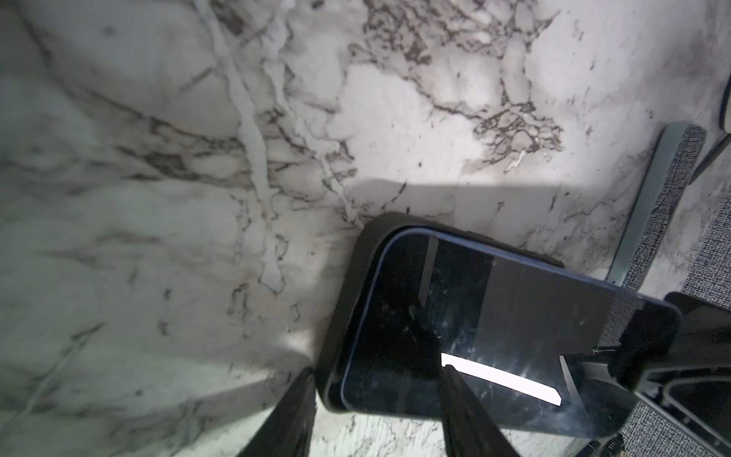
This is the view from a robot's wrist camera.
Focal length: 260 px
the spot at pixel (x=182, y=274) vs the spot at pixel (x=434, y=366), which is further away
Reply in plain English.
Looks like the spot at pixel (x=434, y=366).
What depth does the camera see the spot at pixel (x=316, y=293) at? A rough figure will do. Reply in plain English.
About 9 centimeters from the camera.
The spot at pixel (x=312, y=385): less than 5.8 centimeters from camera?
nope
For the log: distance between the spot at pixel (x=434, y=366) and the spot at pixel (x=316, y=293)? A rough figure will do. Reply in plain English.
Best guess: 5 centimeters.
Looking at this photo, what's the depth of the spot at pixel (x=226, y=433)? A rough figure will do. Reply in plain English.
Close to 9 centimeters.
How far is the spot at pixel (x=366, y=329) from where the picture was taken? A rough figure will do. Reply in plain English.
9 centimeters, roughly.
